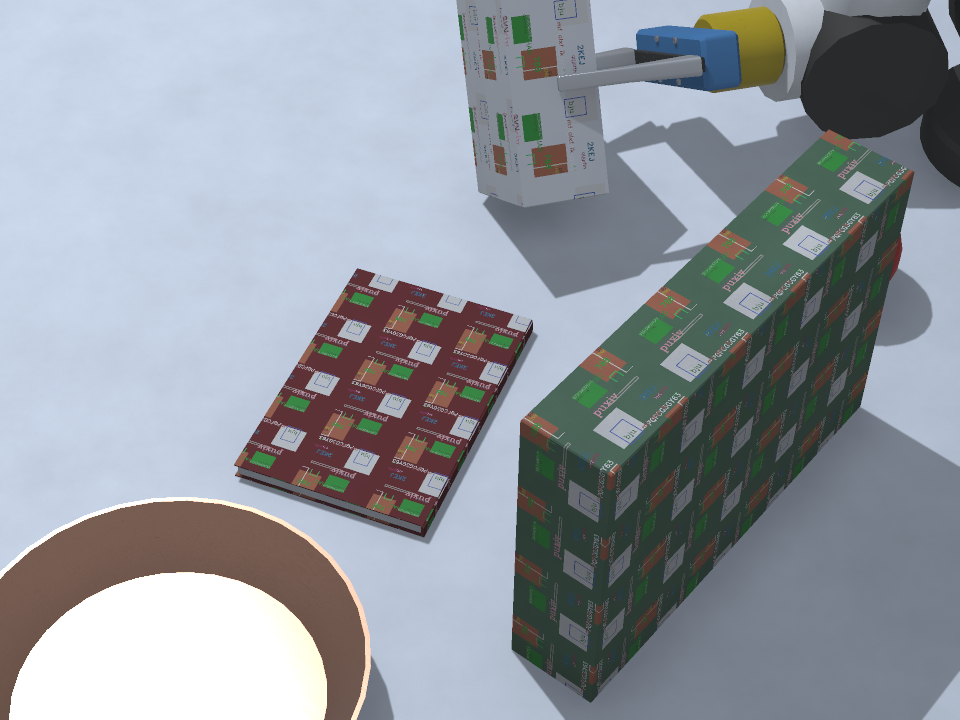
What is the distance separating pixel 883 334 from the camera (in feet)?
4.517

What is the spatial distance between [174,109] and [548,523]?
59.8cm

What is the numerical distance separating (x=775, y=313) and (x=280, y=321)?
0.415 m

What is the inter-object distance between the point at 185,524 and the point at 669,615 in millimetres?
303

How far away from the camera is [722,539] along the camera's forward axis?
1.224 m

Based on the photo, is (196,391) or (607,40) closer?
(196,391)

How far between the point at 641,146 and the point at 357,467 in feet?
1.264

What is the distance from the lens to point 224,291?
4.588 feet

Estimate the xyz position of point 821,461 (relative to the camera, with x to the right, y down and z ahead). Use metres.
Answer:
(0.224, 0.067, 1.299)

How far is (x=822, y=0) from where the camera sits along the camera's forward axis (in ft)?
4.667

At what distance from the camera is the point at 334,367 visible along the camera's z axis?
1335mm

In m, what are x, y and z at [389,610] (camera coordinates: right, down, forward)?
(-0.056, 0.154, 1.215)

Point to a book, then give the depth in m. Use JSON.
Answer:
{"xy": [386, 401], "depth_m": 1.315}

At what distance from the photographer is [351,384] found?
132.5 cm

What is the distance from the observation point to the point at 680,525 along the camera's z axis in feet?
3.751

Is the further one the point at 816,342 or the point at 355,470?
the point at 355,470

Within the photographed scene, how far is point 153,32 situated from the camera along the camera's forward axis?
5.234 feet
